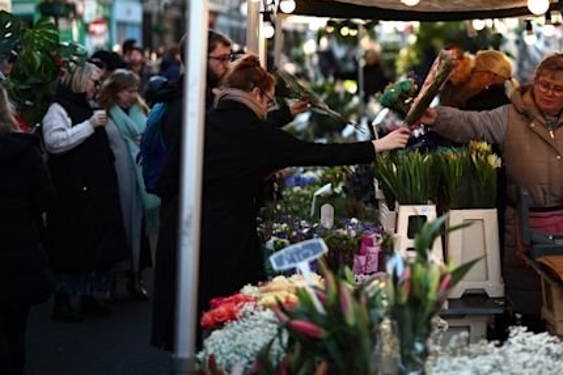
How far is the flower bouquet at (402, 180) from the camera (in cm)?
602.7
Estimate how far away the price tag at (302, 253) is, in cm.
422.3
